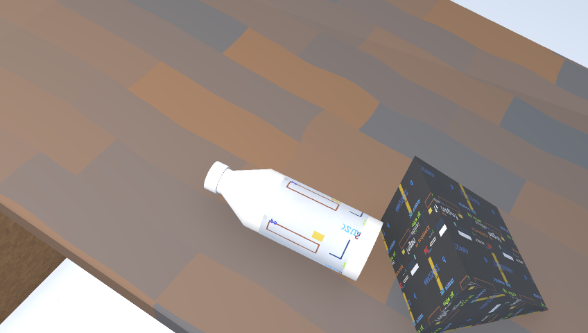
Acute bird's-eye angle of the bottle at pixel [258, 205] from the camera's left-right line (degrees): 25
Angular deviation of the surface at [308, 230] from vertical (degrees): 45
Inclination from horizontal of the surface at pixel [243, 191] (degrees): 42
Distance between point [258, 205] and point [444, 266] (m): 0.174
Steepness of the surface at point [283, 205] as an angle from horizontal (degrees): 24
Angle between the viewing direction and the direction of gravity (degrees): 36
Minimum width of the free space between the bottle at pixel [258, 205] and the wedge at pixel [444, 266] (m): 0.012
